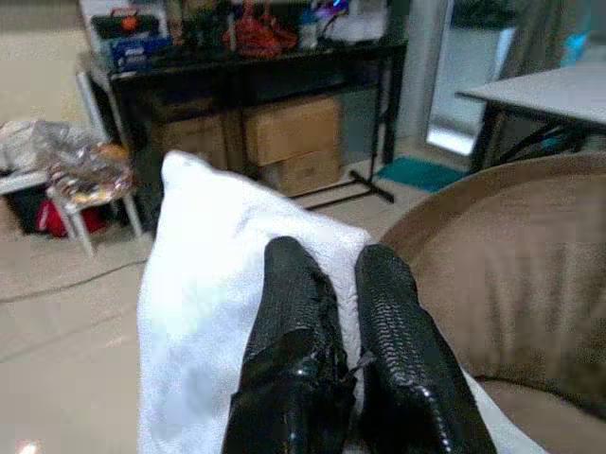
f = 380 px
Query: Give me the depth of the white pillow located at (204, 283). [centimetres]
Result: It's roughly 11.5 cm from the lens.
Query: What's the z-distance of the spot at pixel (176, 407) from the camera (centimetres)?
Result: Approximately 10.5 cm.
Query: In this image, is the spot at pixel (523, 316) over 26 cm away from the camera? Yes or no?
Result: yes
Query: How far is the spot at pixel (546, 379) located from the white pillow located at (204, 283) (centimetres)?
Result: Looks like 68.9 cm.
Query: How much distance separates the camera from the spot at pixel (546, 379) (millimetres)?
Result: I'd say 614 mm.
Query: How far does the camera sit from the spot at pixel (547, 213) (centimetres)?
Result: Maybe 56.1 cm.
